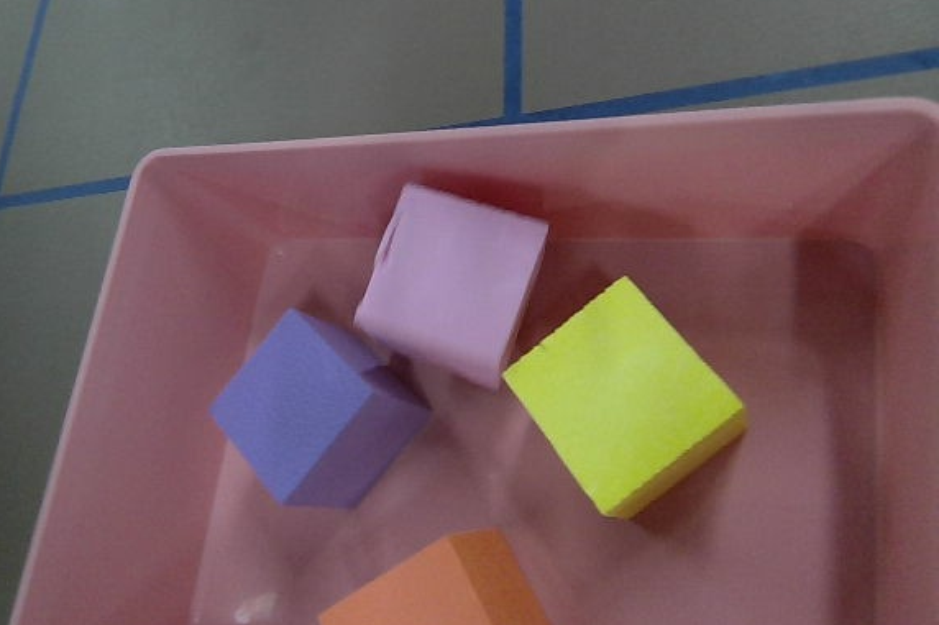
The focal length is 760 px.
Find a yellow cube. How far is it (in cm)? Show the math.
Location: (627, 402)
Edge pixels: (558, 452), (689, 348)
Size in pixels = sqrt((689 - 558)^2 + (452 - 348)^2) = 167 px
Actual size ≈ 6.0 cm
Distance from the camera = focal length * actual size / size in pixels = 760 * 6.0 / 167 = 27.3 cm
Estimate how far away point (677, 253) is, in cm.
33.4
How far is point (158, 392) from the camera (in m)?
0.357
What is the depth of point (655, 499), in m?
0.303
